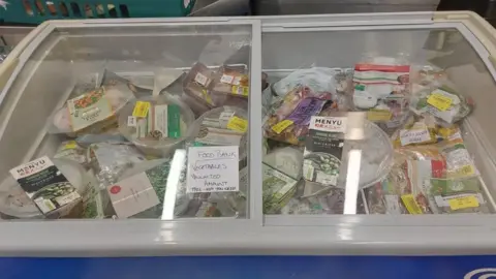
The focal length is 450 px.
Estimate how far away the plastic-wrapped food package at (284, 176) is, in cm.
116.1
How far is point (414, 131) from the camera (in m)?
1.289
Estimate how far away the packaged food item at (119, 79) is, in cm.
145.0
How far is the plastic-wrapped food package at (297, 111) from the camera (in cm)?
131.2
